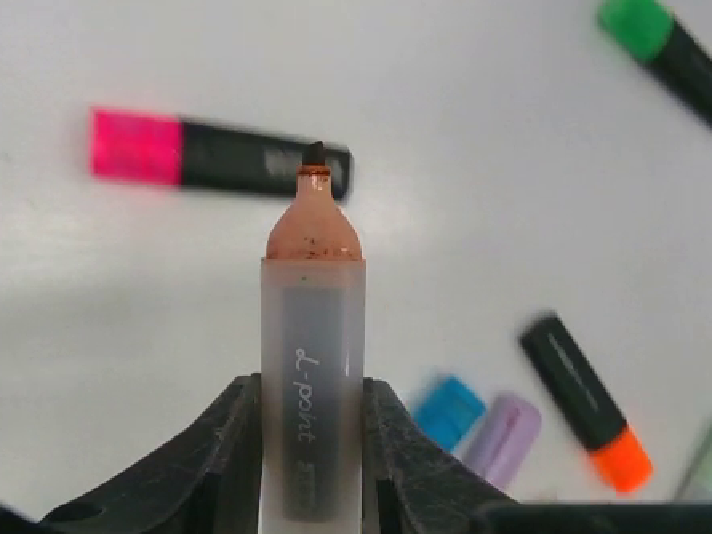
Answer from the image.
Q1. The spot at (20, 235) and the spot at (37, 304): distance in cm? Digits only.
A1. 2.6

Q2. How far does the spot at (420, 443) lie from the point of view of this shot in cm? Digits only.
A2. 9.8

Q3. Give me the depth of the spot at (20, 235). Use cm. Digits only.
A3. 23.1

Q4. Find the depth of the spot at (626, 398). Use cm. Digits only.
A4. 33.3

Q5. How far away from the viewer does the spot at (456, 426) sit in cm? Digits only.
A5. 28.1

Q6. Find out if the spot at (37, 304) is farther than 10 cm from the camera
A6. yep

